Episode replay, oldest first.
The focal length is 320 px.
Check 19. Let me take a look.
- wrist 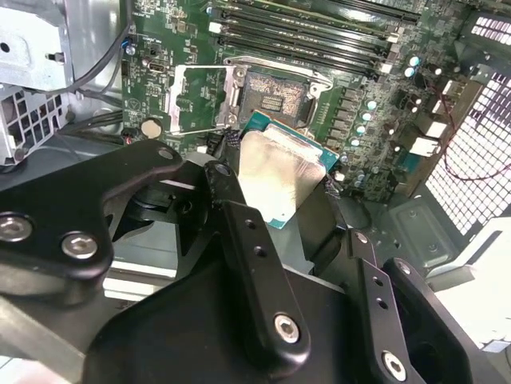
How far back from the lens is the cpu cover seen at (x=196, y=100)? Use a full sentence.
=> The z-distance from the camera to the cpu cover seen at (x=196, y=100) is 0.305 m.
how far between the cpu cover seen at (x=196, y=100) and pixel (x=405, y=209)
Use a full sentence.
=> The distance separating the cpu cover seen at (x=196, y=100) and pixel (x=405, y=209) is roughly 0.228 m.
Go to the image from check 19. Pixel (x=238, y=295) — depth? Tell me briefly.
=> Pixel (x=238, y=295) sits 0.069 m from the camera.
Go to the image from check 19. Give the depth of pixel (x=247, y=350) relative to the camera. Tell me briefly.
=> The distance from the camera to pixel (x=247, y=350) is 0.061 m.
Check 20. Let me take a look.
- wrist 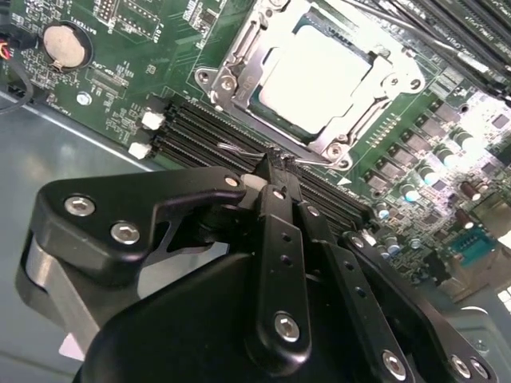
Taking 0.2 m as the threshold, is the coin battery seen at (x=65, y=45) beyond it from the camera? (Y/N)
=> N
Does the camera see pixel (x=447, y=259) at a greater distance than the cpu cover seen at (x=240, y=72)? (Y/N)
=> Y
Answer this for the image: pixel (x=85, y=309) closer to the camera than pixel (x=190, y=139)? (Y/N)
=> Y
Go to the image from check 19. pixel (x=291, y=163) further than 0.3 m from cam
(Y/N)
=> N
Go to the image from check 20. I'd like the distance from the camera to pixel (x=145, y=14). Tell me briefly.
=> In camera coordinates, pixel (x=145, y=14) has a depth of 0.151 m.
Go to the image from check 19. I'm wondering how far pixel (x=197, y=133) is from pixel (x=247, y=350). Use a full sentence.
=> Pixel (x=197, y=133) lies at a distance from pixel (x=247, y=350) of about 0.285 m.
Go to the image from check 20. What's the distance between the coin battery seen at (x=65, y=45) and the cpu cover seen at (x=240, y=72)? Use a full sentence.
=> A straight line from the coin battery seen at (x=65, y=45) to the cpu cover seen at (x=240, y=72) would be 0.088 m long.
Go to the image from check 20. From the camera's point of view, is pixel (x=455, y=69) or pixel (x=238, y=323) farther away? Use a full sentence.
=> Of pixel (x=238, y=323) and pixel (x=455, y=69), the more remote from the camera is pixel (x=455, y=69).
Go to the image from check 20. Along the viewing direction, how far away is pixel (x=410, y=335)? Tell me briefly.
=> Along the camera's viewing axis, pixel (x=410, y=335) is 0.091 m out.
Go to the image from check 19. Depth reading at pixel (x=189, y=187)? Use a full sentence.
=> As far as I can tell, pixel (x=189, y=187) is 0.106 m from the camera.
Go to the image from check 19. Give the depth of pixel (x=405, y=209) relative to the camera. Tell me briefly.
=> The range from the camera to pixel (x=405, y=209) is 0.308 m.
